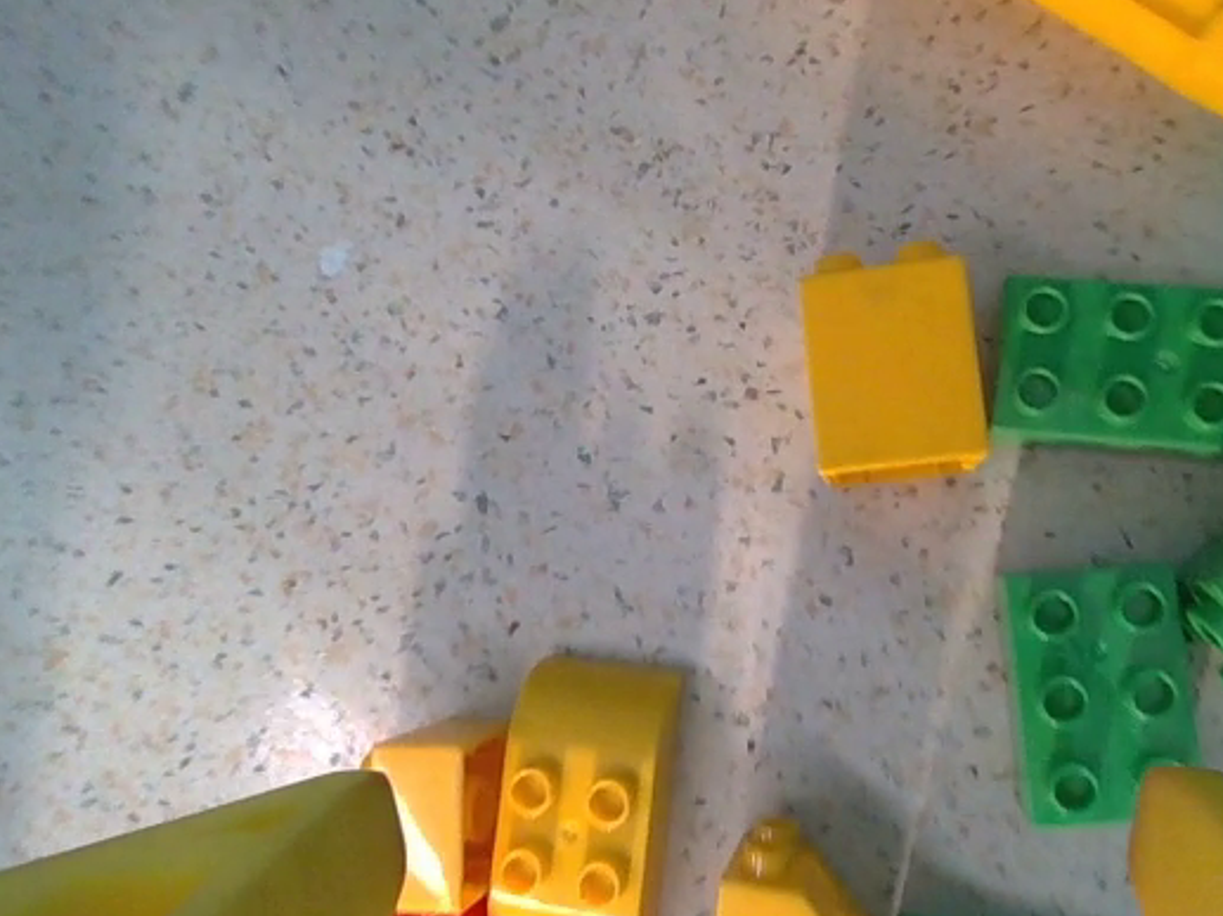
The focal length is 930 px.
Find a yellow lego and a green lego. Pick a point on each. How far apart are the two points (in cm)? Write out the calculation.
Yellow lego: pixel (893, 358), depth ≈ 17.3 cm
Green lego: pixel (1202, 370), depth ≈ 17.7 cm
Difference in the image plane ≈ 6.0 cm
Depth difference = 17.7 − 17.3 = 0.4 cm
Distance = √(difference in the image plane² + depth difference²) = √(6.0² + 0.4²) = 6.0 cm
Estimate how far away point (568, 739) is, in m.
0.19
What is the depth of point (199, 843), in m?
0.07
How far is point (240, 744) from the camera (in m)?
0.22
